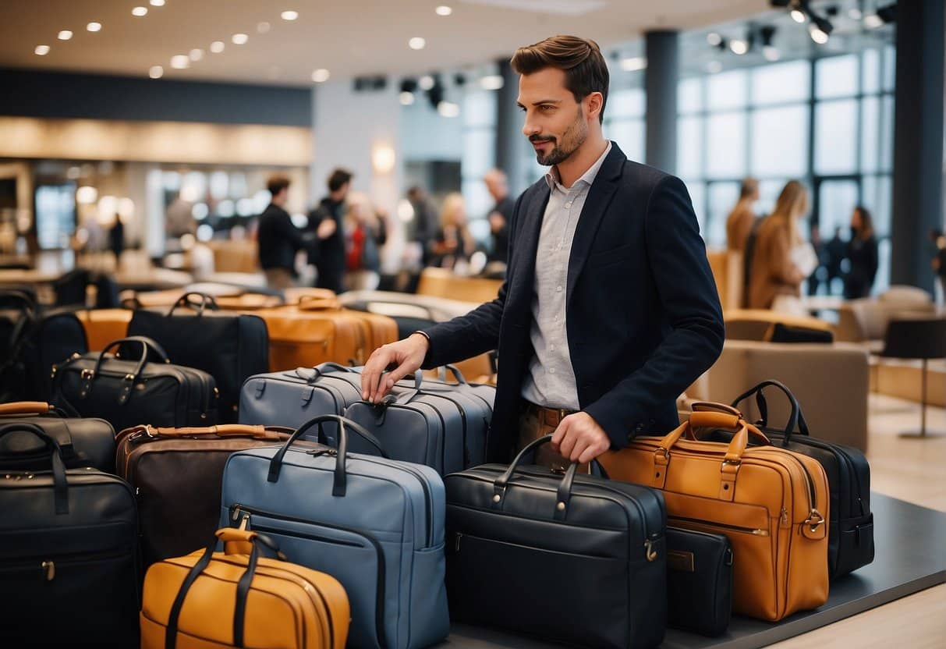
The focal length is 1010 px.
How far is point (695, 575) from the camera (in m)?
2.594
